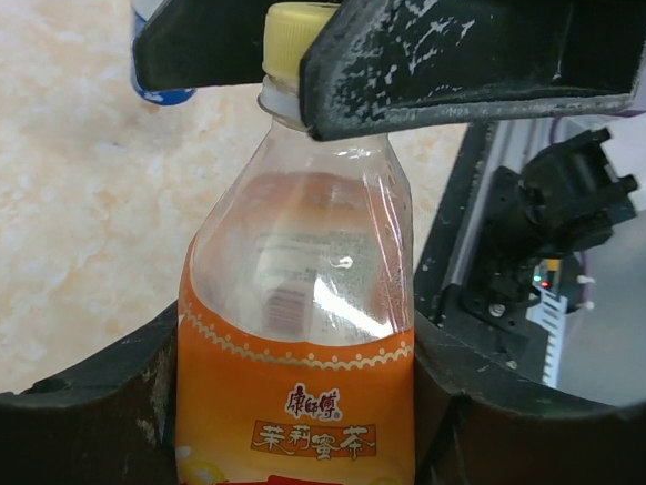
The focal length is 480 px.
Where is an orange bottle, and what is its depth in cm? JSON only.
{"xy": [294, 420], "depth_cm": 9.0}
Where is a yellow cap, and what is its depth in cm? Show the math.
Location: (298, 20)
Opposite edges: (268, 73), (306, 2)
Span in the image = √((306 - 268)² + (73 - 2)²) = 81 px
True span ≈ 1.4 cm
Distance from the camera = focal length × true span / span in the image = 480 × 1.4 / 81 = 8.3 cm
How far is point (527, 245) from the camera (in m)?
0.464
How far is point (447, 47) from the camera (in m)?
0.083
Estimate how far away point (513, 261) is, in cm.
49.0
